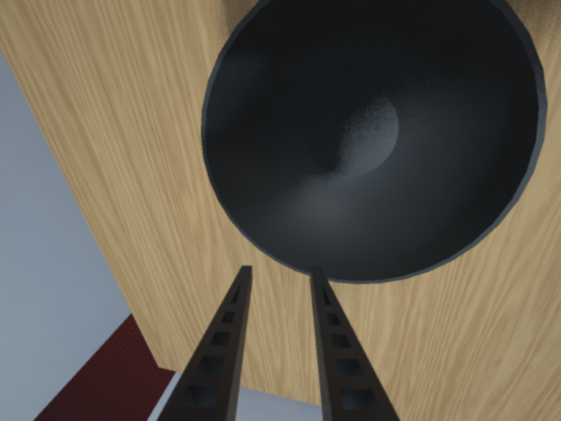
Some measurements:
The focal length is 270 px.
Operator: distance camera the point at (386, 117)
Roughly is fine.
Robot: 20 cm
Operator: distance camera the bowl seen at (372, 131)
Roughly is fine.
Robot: 21 cm
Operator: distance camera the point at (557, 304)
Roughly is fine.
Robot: 24 cm
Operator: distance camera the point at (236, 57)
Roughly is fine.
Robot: 15 cm
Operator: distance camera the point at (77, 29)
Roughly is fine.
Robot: 24 cm
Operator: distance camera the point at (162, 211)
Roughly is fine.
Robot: 32 cm
